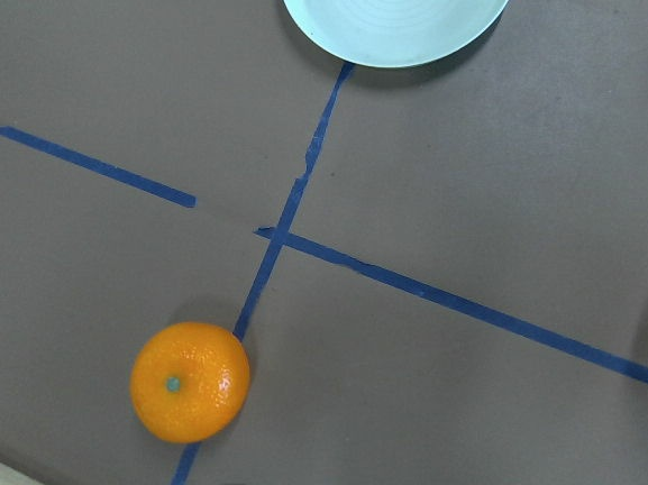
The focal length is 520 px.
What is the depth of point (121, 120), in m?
0.42
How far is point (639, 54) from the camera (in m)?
0.38
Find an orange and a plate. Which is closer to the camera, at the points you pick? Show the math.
Orange: pixel (191, 372), depth ≈ 32.3 cm
Plate: pixel (383, 7), depth ≈ 40.7 cm
Compare the depths: 32.3 < 40.7
Answer: orange
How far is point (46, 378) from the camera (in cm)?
38.9
